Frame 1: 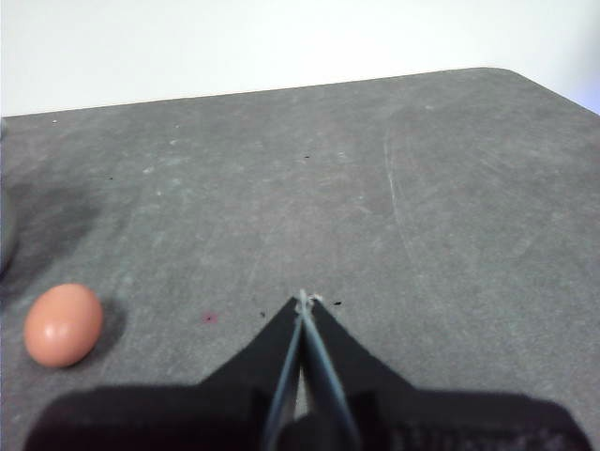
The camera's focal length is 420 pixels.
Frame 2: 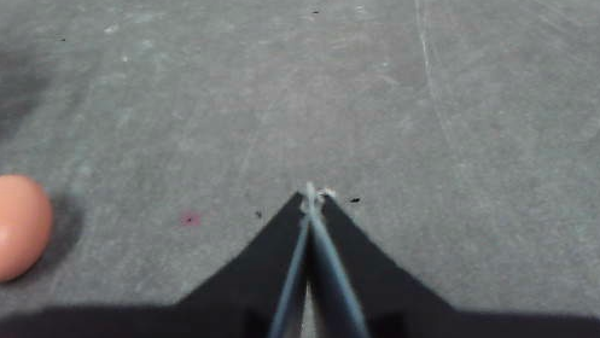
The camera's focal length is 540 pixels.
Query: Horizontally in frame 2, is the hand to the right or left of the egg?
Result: right
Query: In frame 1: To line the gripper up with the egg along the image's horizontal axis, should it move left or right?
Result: left
